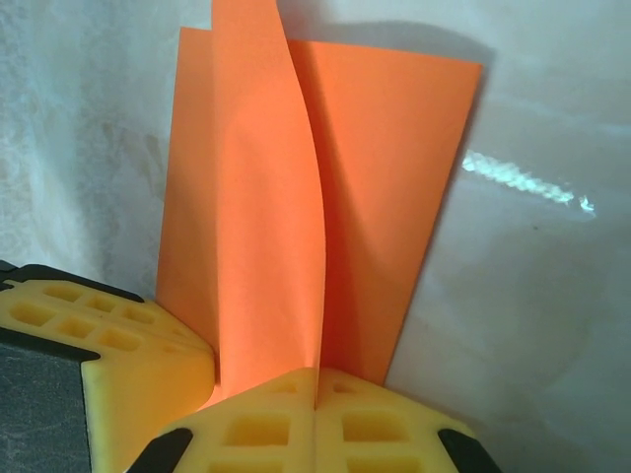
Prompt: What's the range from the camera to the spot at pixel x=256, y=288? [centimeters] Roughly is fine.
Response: about 10 cm

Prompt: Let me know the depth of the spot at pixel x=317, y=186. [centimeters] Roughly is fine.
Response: about 8 cm

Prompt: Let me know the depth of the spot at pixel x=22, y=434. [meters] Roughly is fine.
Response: about 0.09 m

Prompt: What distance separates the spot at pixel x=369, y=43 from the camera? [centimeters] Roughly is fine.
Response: about 8 cm

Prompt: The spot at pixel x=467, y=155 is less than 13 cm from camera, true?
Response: yep

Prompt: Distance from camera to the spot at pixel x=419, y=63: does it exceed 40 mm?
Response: yep

